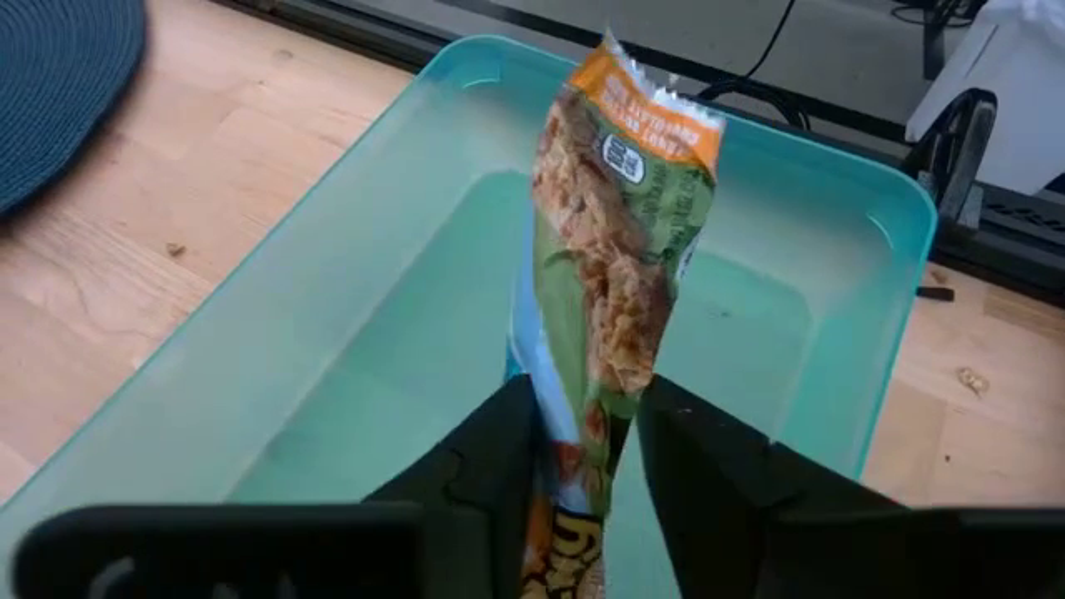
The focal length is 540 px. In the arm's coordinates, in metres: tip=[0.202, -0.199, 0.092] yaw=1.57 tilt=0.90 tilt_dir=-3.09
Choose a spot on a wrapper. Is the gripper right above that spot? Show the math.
Wrapper: pixel (629, 140)
Where the gripper would land: (587, 395)
Offset right in the image: about 0.008 m
Offset up in the image: about 0.029 m
Image right, in the arm's axes = (cos(yaw), sin(yaw)) = (cos(1.57), sin(1.57)) = (0.001, 1.000)
Image up, in the arm's axes = (-sin(yaw), cos(yaw)) = (-1.000, 0.001)
Move = offset right * image right + offset up * image up = 0.008 * (0.001, 1.000) + 0.029 * (-1.000, 0.001) = (-0.029, 0.008) m
Goal = tip + move = (0.202, -0.199) + (-0.029, 0.008) = (0.173, -0.191) m
Distance to move = sqrt((-0.029)^2 + 0.008^2) = 0.030 m
Lined up (within 0.02 m)? 0.030 >= 0.02, so no
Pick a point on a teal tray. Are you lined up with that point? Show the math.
Teal tray: pixel (330, 363)
Where the gripper would land: (587, 395)
Offset right in the image: about -0.103 m
Offset up in the image: about 0.054 m
Image right, in the arm's axes = (cos(yaw), sin(yaw)) = (cos(1.57), sin(1.57)) = (0.001, 1.000)
Image up, in the arm's axes = (-sin(yaw), cos(yaw)) = (-1.000, 0.001)
Move = offset right * image right + offset up * image up = -0.103 * (0.001, 1.000) + 0.054 * (-1.000, 0.001) = (-0.054, -0.103) m
Goal = tip + move = (0.202, -0.199) + (-0.054, -0.103) = (0.148, -0.302) m
Distance to move = sqrt((-0.054)^2 + (-0.103)^2) = 0.116 m
Lined up (within 0.02 m)? 0.116 >= 0.02, so no
